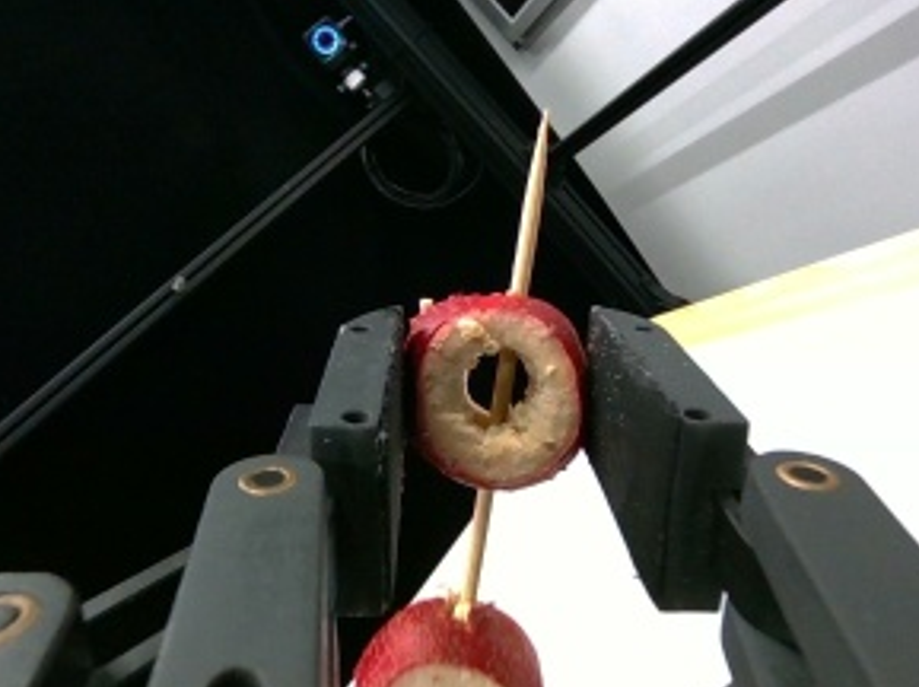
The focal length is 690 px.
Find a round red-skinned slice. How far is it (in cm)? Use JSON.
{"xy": [440, 659], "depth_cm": 10.5}
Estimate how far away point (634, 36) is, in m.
1.540
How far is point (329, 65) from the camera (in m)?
1.527
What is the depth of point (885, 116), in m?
1.343
